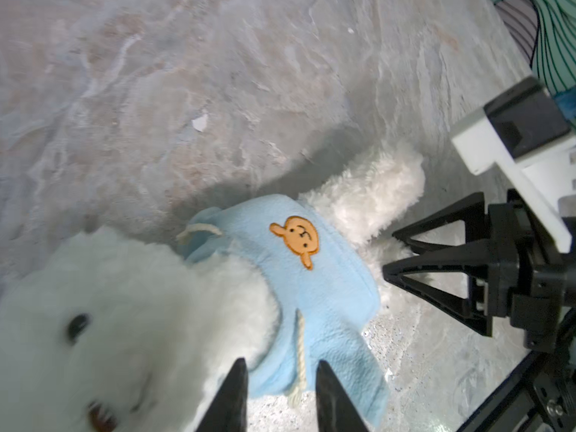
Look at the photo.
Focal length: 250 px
1. How far apart are the tabletop at (158, 90) and the teddy bear at (99, 306) in real space, point to point? No need to be exact.
222 millimeters
2. What is the Euclidean distance between the surface at (14, 75) and the surface at (541, 286)? No need to be exact.
435 millimeters
3. Which is the more distant of the teddy bear at (99, 306) and the tabletop at (158, 90)?
the tabletop
4. Which of these is closer to the viewer: the surface at (541, 286) or the surface at (427, 101)?
the surface at (541, 286)
5. Determine the additional camera distance of the surface at (431, 104) over the surface at (386, 324). No need to be exact.
95 millimeters
6. Checking: how far is the surface at (14, 75) from my camera right now? No need to be exact.
227 millimeters
7. The surface at (48, 230) nearer to the lens than the surface at (79, 43)? Return a boolean.
true
